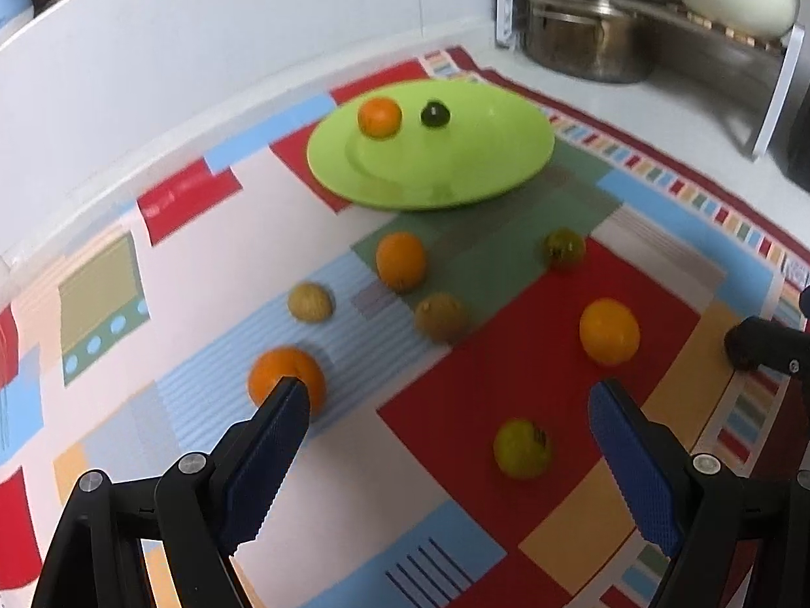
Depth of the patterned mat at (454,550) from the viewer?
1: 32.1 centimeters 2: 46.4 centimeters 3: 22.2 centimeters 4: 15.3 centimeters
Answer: 4
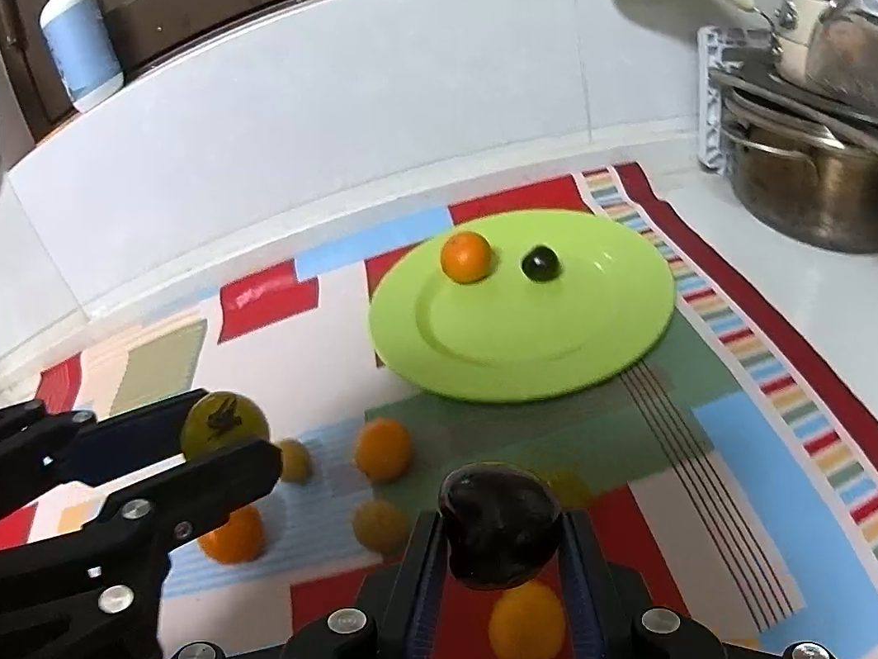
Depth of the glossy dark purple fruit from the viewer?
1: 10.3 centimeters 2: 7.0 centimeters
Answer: 1
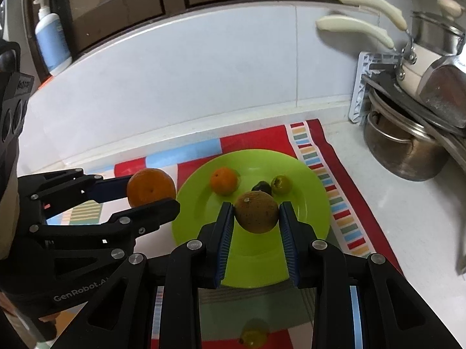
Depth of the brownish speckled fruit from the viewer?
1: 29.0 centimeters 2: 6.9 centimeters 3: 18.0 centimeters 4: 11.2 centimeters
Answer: 4
